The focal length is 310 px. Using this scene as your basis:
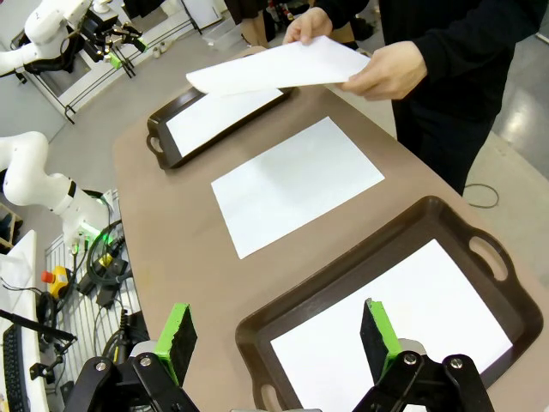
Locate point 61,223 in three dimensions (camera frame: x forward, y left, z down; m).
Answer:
(2.416, 2.014, 0.073)

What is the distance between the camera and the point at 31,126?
138.28 inches

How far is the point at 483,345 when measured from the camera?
1.091 feet

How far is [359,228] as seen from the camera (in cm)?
49.6

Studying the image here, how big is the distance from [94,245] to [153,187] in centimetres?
33.3

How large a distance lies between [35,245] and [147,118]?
72.5cm

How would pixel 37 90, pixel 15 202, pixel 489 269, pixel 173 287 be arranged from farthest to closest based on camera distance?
pixel 37 90
pixel 15 202
pixel 173 287
pixel 489 269

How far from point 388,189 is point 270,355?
338 millimetres

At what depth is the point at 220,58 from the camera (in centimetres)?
296.8

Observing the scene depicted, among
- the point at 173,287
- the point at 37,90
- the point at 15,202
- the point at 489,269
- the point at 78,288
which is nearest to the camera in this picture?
the point at 489,269

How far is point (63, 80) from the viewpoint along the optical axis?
11.452 feet

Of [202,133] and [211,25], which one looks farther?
[211,25]

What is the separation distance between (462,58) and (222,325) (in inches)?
23.25

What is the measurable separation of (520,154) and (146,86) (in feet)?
12.209

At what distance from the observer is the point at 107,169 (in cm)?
259.8

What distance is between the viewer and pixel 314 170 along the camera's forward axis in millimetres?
589

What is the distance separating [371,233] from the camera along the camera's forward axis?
19.07 inches

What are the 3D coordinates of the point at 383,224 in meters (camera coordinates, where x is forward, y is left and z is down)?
(0.486, -0.175, 0.014)

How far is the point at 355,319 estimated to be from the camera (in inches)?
16.50

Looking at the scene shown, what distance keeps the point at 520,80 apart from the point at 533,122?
465 mm

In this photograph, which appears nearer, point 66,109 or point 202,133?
point 202,133

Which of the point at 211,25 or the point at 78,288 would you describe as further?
the point at 211,25

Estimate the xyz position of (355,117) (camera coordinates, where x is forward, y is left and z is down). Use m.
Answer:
(0.631, -0.171, -0.212)
